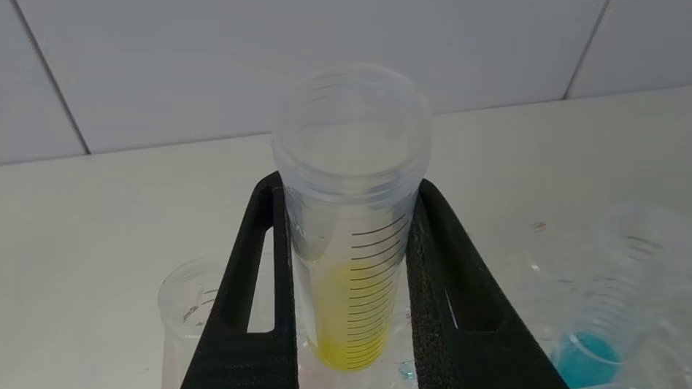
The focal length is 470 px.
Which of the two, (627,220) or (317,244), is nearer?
(317,244)

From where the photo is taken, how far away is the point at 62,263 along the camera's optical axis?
0.30m

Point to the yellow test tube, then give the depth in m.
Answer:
[350,264], 0.119 m

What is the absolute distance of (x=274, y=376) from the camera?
7.0 centimetres

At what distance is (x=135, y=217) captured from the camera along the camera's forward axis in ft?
1.08

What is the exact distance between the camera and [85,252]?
30.8cm

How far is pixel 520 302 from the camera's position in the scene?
29.4 centimetres

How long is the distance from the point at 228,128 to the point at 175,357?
7.32 inches

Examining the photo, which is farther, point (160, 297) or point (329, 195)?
point (160, 297)

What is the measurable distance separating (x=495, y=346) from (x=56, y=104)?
13.92 inches

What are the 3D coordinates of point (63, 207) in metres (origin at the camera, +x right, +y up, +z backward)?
(-0.210, -0.010, -0.333)

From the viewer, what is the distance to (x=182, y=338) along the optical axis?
0.887 ft

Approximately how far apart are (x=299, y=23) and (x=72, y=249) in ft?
0.73

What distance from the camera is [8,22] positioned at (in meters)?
0.28

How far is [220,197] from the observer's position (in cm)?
34.6

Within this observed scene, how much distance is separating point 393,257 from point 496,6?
0.957 ft

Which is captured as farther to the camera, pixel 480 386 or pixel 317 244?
pixel 317 244

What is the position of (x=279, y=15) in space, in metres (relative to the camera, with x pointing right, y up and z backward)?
(-0.045, 0.121, -0.318)
